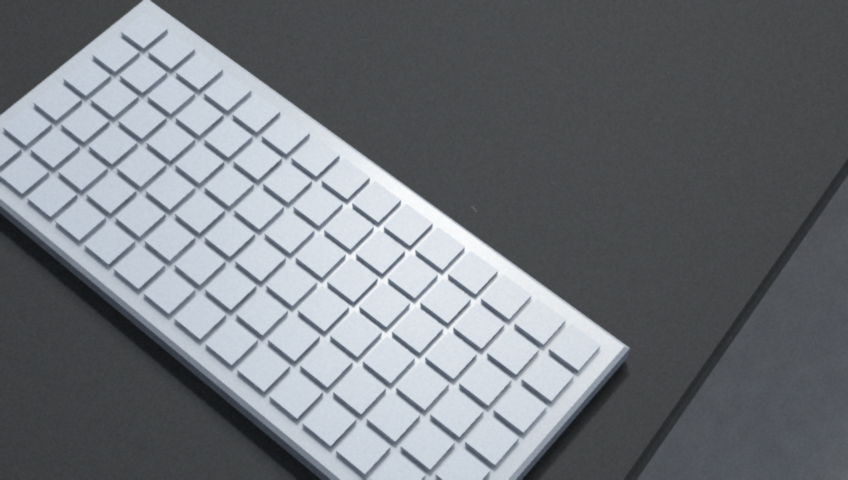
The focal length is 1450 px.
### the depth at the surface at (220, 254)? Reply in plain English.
It's 653 mm away.

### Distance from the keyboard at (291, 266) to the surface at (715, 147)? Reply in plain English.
About 216 mm apart.

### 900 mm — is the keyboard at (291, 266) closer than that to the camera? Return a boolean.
True

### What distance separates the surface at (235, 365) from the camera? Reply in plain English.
It's roughly 625 mm from the lens.

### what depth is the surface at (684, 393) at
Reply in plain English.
I'd estimate 637 mm.

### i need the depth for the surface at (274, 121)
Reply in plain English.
The depth is 691 mm.

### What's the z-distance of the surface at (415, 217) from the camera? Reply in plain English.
Depth: 661 mm.

